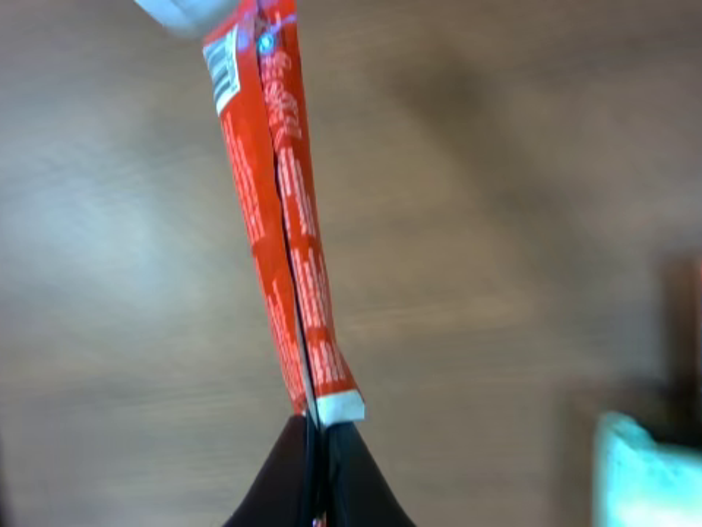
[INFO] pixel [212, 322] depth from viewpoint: 24.2 cm.
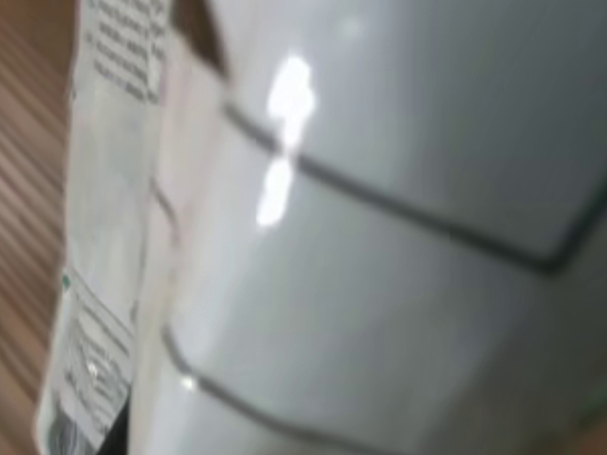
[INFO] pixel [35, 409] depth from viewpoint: 26.3 cm.
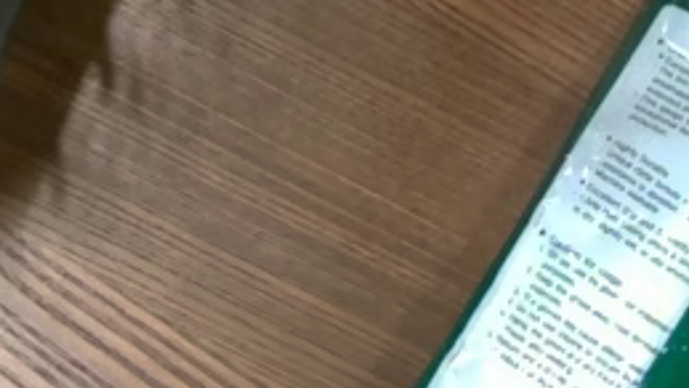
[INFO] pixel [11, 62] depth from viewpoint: 26.2 cm.
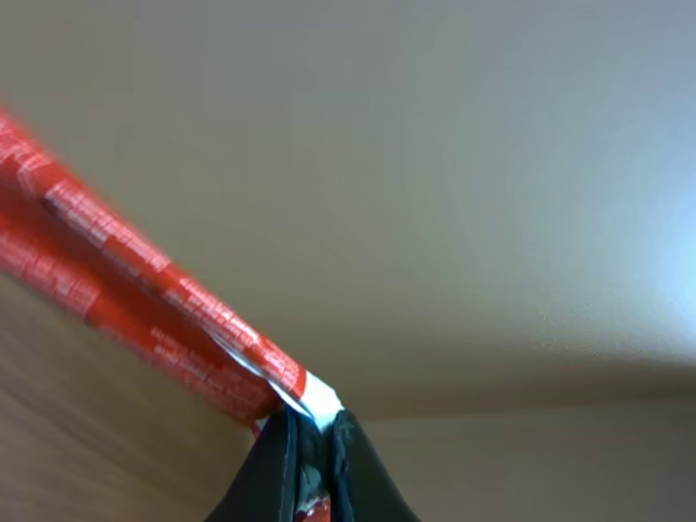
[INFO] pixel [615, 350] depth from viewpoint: 57.3 cm.
